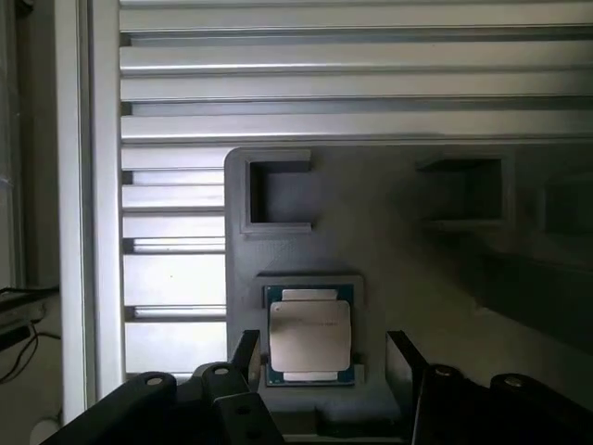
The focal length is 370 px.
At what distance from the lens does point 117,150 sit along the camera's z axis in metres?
0.210

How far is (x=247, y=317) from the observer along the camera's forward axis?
20.2cm

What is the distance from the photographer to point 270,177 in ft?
0.668

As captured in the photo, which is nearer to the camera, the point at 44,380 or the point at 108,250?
the point at 108,250

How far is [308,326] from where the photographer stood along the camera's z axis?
188mm

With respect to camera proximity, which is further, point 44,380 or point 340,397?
point 44,380

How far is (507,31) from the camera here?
20.6 centimetres

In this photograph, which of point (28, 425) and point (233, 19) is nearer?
point (233, 19)

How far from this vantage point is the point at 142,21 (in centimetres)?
20.9

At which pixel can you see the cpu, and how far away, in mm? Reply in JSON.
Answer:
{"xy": [309, 336], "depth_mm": 188}

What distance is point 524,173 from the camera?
0.200m

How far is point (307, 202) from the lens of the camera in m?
0.203

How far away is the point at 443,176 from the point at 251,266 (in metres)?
0.117

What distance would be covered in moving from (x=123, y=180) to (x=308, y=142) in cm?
10.9

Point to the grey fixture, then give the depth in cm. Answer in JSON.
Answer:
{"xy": [400, 266], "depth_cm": 20.3}

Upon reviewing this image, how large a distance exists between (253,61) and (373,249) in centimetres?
12.7

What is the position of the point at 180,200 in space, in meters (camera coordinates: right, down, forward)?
(-0.067, -0.015, 0.210)

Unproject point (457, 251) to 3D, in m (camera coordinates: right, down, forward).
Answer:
(0.090, 0.014, 0.202)

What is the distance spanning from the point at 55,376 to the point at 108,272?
1.114m
